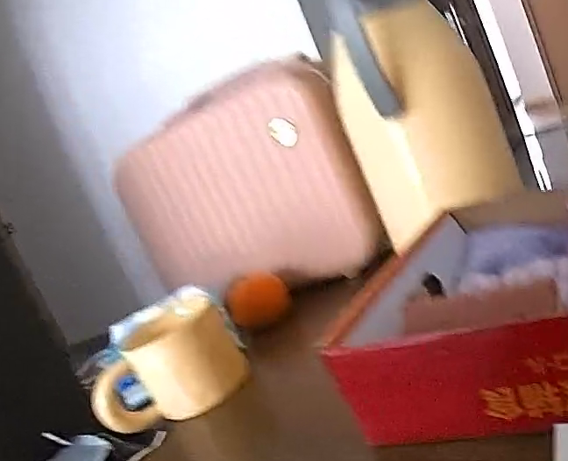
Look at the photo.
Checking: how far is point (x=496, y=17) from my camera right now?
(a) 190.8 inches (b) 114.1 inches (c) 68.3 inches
a

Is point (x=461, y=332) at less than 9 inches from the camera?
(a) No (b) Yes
a

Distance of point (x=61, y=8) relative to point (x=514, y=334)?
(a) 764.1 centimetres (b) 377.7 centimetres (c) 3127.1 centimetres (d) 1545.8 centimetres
b

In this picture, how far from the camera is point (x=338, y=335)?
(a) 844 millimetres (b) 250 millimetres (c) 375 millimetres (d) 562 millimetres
c

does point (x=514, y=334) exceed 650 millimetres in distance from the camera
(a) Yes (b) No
b

